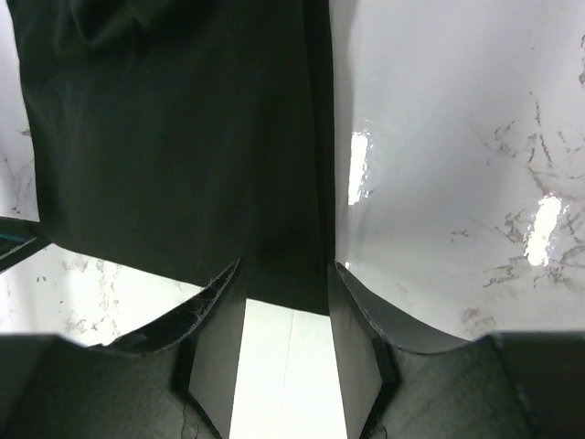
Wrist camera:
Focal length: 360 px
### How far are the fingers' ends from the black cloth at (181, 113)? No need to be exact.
Around 94 mm.

